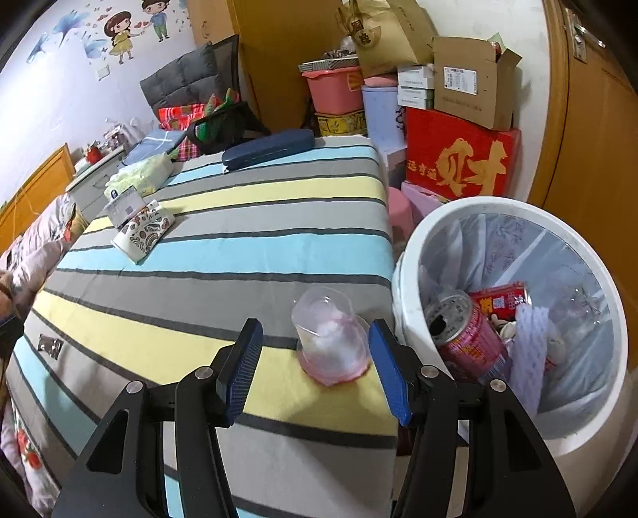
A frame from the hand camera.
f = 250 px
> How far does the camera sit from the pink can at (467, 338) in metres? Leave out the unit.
0.133
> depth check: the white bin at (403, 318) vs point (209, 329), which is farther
point (209, 329)
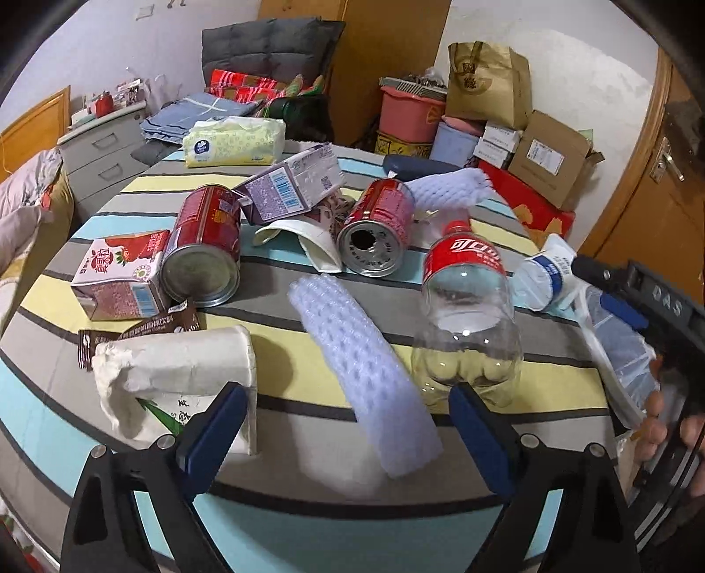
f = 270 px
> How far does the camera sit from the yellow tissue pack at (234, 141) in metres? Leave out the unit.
0.272
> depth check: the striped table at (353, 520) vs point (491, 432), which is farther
striped table at (353, 520)
